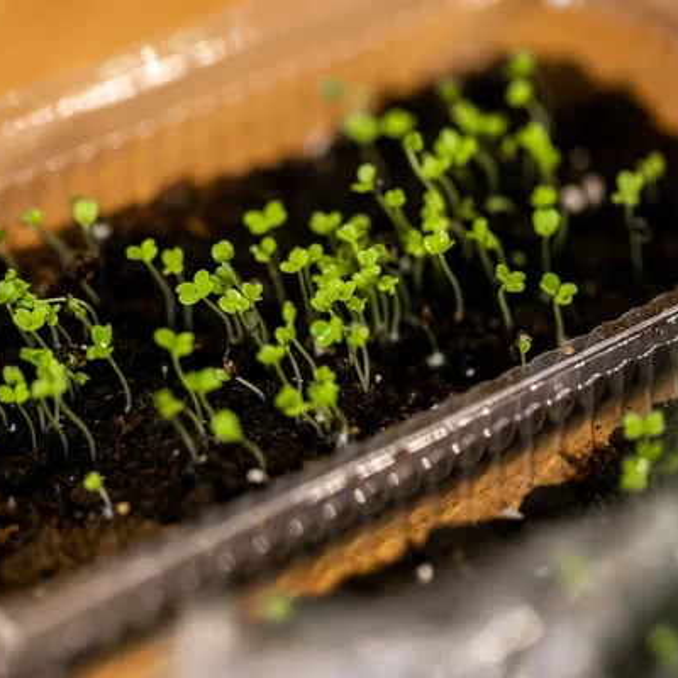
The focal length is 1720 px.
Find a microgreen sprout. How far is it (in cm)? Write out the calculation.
Location: (629, 204)
Edge pixels: (626, 170), (639, 278)
Span in the image = √((639 - 626)² + (278 - 170)²) = 109 px
Physical span ≈ 2.5 cm
Depth = focal length × physical span / span in the image = 1720 × 2.5 / 109 = 39.4 cm
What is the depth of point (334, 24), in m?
0.47
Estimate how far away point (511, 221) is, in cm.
41.9
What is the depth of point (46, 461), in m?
0.36
